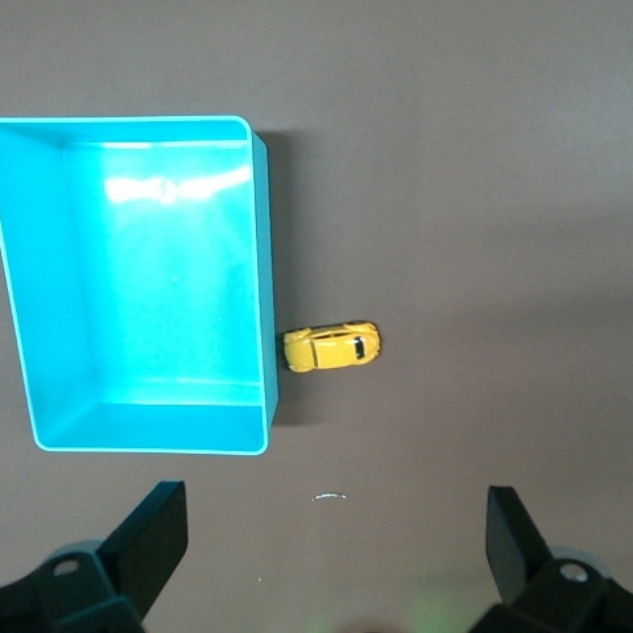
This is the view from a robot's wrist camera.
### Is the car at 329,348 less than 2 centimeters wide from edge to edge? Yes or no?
no

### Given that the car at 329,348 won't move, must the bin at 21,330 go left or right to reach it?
right

